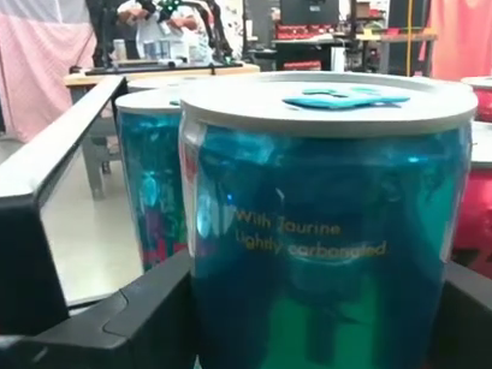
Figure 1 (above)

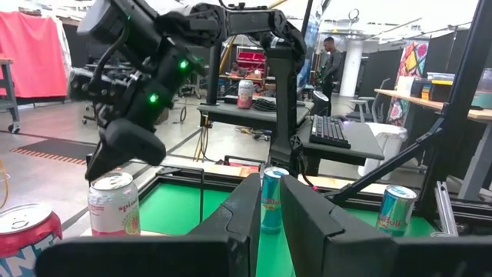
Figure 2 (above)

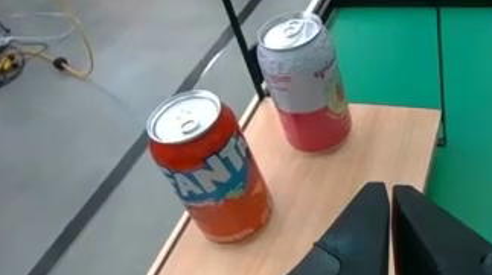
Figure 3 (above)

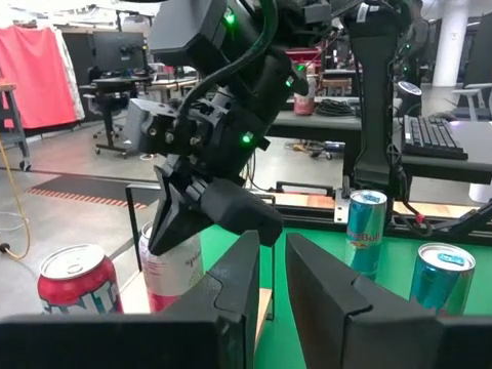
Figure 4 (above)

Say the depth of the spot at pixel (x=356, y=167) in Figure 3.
17.3 inches.
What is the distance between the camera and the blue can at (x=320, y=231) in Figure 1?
2.4 inches.
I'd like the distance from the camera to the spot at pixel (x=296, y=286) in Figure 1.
2.6 inches.
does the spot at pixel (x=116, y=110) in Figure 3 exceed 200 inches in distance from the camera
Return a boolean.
False
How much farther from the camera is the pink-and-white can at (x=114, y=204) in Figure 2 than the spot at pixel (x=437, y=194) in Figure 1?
11.0 inches.
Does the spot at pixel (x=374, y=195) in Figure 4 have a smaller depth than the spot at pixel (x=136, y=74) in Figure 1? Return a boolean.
True
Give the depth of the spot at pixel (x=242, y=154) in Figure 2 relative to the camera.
125.3 inches.
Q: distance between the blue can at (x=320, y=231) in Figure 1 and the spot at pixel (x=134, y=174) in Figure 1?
3.7 inches.
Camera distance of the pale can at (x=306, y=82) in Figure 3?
15.8 inches.
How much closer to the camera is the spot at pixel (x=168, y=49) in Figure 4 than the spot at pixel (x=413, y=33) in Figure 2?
161.5 inches.
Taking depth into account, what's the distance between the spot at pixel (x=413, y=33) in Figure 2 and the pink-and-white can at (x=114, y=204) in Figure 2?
213.3 inches.
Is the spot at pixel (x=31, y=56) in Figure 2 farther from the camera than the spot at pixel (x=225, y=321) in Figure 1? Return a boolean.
True
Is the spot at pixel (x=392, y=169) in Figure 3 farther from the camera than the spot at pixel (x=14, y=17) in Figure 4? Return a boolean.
False
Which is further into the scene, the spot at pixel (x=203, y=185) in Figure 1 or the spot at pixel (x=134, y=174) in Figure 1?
The spot at pixel (x=134, y=174) in Figure 1.
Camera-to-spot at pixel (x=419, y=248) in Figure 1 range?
2.5 inches.
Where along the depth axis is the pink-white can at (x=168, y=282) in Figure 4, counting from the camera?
14.5 inches.
